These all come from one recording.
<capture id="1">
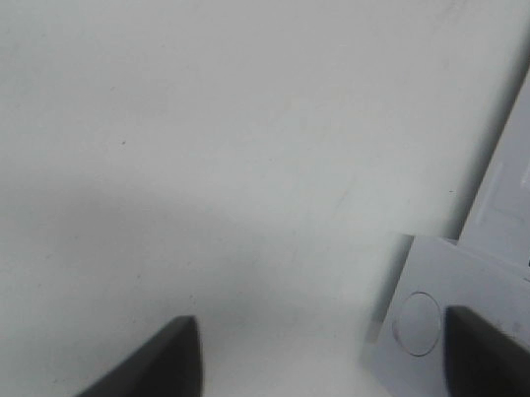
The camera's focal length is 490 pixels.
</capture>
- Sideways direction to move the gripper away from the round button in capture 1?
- left
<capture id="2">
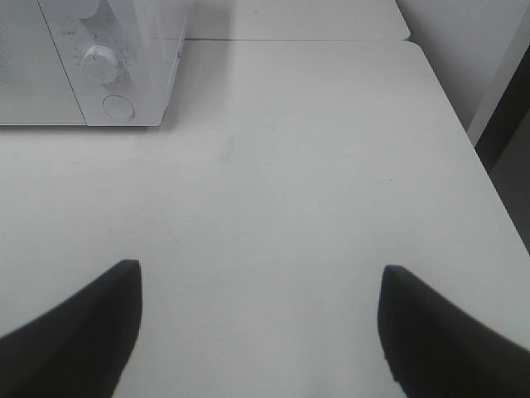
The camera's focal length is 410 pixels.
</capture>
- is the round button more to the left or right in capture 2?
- left
